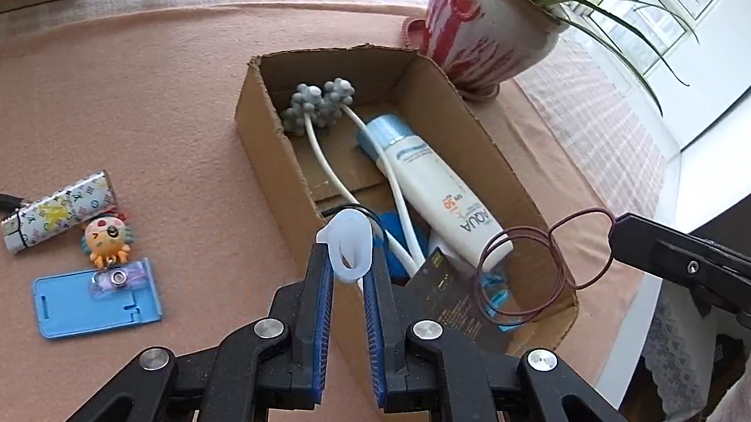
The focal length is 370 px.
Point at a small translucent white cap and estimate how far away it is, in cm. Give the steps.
Location: (350, 247)
Edges: (329, 257), (372, 234)
Size in the image = sqrt((372 - 329)**2 + (257 - 234)**2) = 49 px
Physical size ~ 1.5 cm
Distance = focal length * physical size / size in the image = 370 * 1.5 / 49 = 11.3 cm
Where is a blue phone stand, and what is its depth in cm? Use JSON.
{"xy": [96, 299], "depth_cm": 16.1}
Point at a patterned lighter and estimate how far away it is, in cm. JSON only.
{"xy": [59, 214], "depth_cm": 16.2}
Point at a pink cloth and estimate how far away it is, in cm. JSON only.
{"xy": [132, 83], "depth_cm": 25.3}
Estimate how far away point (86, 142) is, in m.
0.211
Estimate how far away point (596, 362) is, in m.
0.279
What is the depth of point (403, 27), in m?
0.442
